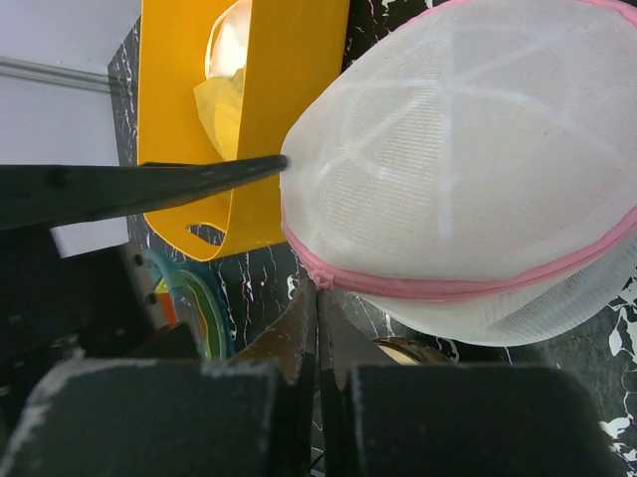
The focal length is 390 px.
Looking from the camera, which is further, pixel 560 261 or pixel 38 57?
pixel 38 57

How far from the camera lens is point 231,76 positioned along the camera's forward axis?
388mm

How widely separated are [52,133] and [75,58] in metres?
0.17

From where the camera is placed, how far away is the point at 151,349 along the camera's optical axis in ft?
0.48

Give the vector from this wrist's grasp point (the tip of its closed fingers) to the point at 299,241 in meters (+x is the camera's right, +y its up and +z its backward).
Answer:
(-0.008, 0.020, -0.009)

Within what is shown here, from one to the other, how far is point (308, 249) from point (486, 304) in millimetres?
68

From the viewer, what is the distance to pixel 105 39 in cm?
76.3

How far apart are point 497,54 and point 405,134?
45mm

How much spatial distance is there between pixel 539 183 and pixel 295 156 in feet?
0.31

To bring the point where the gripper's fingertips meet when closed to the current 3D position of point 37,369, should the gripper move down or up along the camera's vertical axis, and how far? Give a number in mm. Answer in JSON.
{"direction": "down", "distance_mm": 19}

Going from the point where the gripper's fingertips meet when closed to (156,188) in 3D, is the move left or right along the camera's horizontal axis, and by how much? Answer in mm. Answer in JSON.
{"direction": "left", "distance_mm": 58}

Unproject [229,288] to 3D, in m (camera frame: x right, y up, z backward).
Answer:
(-0.132, -0.065, -0.554)

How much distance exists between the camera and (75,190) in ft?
0.42

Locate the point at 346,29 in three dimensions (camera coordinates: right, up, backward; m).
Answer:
(0.023, 0.201, -0.364)

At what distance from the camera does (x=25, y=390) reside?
113 mm

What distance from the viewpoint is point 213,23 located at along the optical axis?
0.44 meters

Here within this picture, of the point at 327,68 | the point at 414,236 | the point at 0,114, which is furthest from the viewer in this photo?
the point at 0,114

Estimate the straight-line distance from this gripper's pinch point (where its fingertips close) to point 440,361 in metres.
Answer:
0.16

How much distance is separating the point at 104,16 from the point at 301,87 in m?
0.60

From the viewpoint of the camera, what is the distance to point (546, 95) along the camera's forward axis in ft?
0.42

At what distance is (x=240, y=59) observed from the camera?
37.4 cm

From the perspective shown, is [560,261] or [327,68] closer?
[560,261]

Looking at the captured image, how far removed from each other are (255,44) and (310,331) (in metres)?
0.25

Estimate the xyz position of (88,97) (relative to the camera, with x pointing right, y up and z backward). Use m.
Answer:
(-0.527, 0.326, -0.867)

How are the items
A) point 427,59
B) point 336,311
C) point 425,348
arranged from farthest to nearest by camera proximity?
point 425,348, point 427,59, point 336,311

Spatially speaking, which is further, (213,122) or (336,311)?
(213,122)

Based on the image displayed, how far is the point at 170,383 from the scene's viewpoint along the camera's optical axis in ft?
0.11
